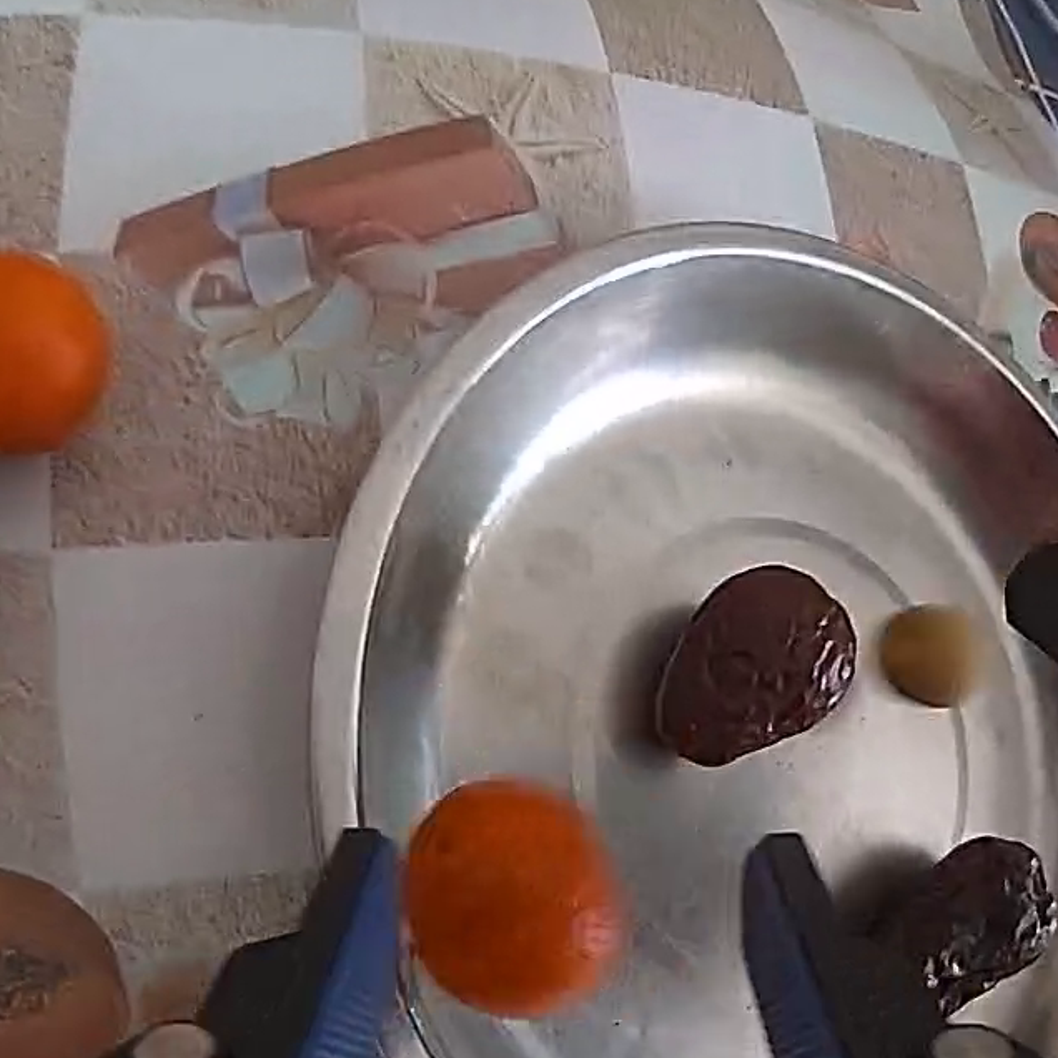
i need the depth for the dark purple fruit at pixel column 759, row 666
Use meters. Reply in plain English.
In this image, the depth of the dark purple fruit at pixel column 759, row 666 is roughly 0.200 m.
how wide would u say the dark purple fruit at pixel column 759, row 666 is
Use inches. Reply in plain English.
The span of the dark purple fruit at pixel column 759, row 666 from edge to edge is 1.8 in.
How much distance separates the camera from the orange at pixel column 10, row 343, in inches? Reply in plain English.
The orange at pixel column 10, row 343 sits 5.8 in from the camera.
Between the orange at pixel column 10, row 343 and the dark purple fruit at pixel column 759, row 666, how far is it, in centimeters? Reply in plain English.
Measured in 3D, the distance from the dark purple fruit at pixel column 759, row 666 to the orange at pixel column 10, row 343 is 15.1 cm.
